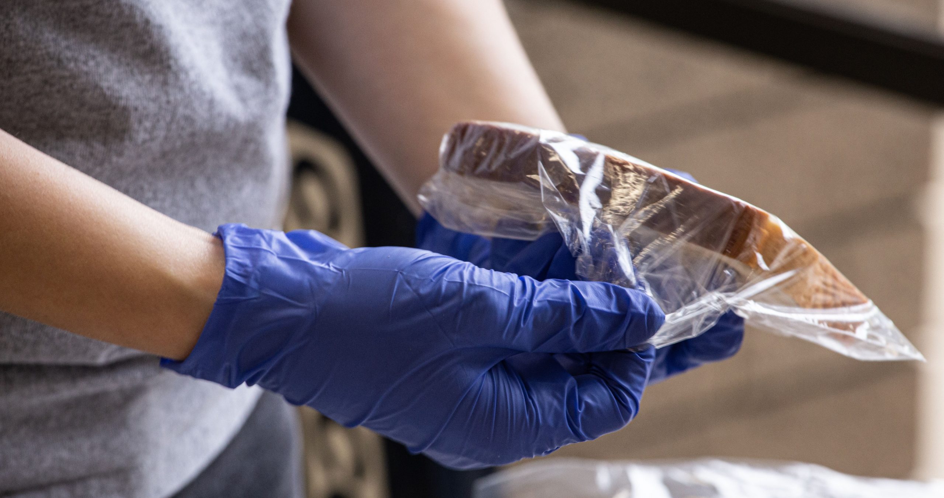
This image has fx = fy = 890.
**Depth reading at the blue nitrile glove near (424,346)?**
The camera is 355 millimetres from the blue nitrile glove near (424,346).

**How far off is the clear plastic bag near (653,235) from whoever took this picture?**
I'd estimate 365 millimetres.

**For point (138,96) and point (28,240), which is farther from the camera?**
Point (138,96) sits farther back.

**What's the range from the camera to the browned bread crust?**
351 millimetres or so.

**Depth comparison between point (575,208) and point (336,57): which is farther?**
Looks like point (336,57).

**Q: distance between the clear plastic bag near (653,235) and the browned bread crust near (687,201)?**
They're about 22 millimetres apart.

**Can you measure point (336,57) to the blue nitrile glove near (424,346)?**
212 millimetres

